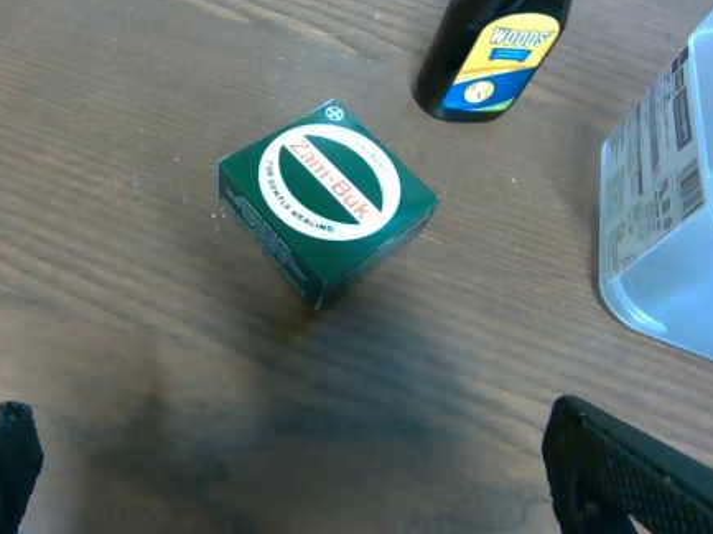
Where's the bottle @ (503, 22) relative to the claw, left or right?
Pretty sure it's right.
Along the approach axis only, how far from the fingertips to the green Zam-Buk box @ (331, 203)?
About 11.9 centimeters.
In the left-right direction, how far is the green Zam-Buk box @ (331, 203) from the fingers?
It comes to 2.1 centimeters to the right.
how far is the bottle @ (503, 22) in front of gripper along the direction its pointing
The bottle @ (503, 22) is 16.7 centimeters ahead.
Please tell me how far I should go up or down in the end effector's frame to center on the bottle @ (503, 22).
The gripper should go 5.6 centimeters up.
